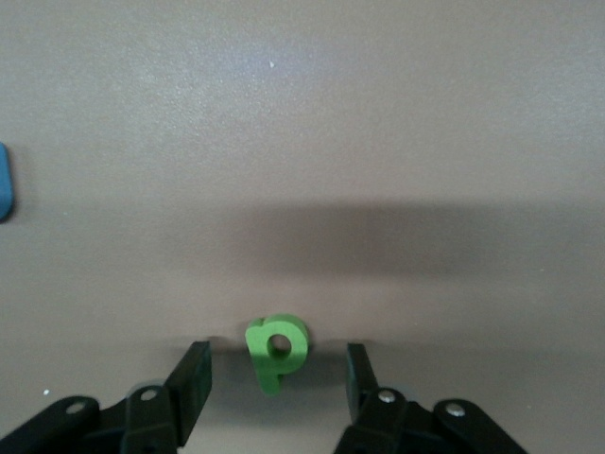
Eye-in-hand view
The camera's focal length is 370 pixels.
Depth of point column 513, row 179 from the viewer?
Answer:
about 14.3 cm
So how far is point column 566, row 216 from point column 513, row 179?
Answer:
about 2.7 cm
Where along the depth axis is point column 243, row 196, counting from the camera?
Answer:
about 14.7 cm
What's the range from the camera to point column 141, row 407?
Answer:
about 10.8 cm
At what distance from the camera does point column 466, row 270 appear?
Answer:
about 14.9 cm
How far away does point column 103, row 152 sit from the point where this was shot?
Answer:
about 14.6 cm
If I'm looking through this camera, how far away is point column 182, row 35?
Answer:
about 13.8 cm
